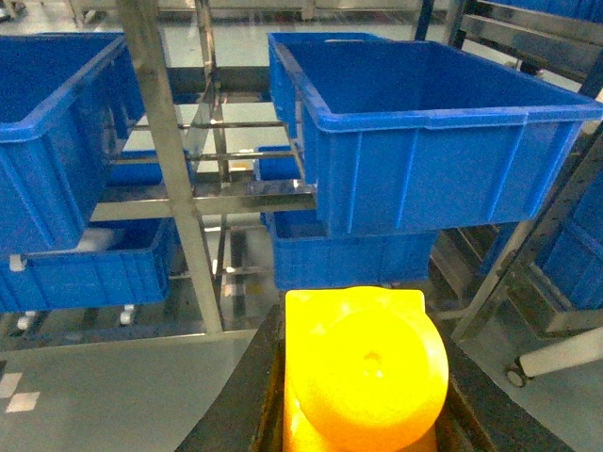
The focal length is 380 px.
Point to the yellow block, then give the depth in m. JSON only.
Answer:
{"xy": [363, 372], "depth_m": 0.064}

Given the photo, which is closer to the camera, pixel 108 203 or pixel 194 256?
pixel 108 203

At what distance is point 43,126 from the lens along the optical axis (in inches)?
15.79

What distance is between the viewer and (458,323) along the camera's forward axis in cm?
103.5

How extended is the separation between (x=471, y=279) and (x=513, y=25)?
67.0cm

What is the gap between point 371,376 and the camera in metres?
0.064

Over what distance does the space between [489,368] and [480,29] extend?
3.262 feet

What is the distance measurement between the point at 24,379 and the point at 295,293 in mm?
1353

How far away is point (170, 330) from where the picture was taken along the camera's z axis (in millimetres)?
912

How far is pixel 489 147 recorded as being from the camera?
18.03 inches

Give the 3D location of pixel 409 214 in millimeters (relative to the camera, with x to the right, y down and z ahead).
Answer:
(134, -28, 504)

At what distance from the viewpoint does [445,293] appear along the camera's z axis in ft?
3.881

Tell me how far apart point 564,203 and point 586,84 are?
0.282 metres

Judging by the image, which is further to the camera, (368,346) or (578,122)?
(578,122)

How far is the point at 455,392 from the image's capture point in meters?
0.075

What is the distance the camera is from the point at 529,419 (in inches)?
2.57

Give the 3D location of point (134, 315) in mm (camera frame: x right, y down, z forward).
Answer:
(-438, 205, 954)

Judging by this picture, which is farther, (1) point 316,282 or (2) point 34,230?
(1) point 316,282
